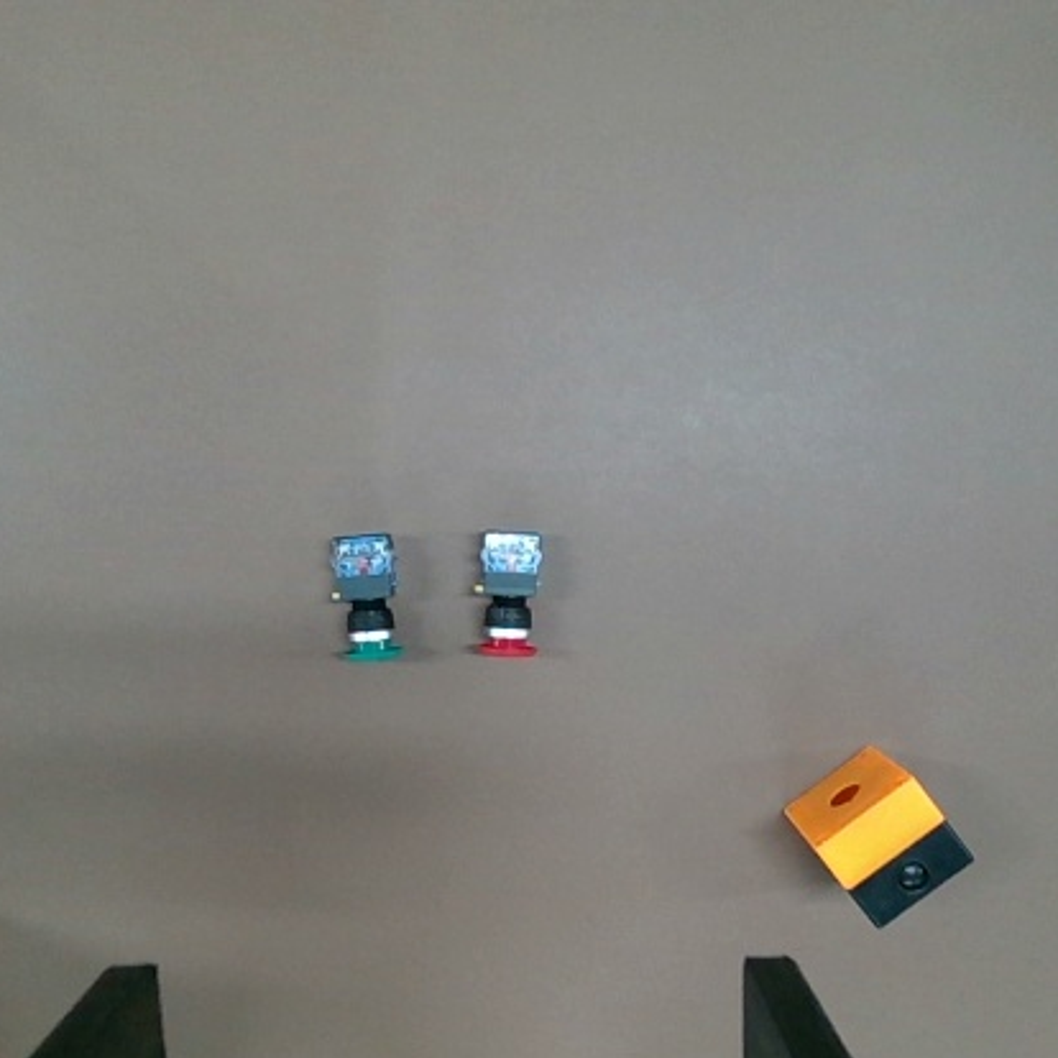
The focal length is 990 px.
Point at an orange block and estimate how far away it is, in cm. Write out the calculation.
Position in the image: (867, 811)
Endpoints: (816, 850), (913, 778)
Apparent span = √((913 − 816)² + (850 − 778)²) = 121 px
Real span ≈ 7.0 cm
Depth = focal length × real span / apparent span = 990 × 7.0 / 121 = 57.3 cm
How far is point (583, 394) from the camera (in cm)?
61.8
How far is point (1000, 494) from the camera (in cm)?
62.4
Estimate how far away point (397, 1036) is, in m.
0.679
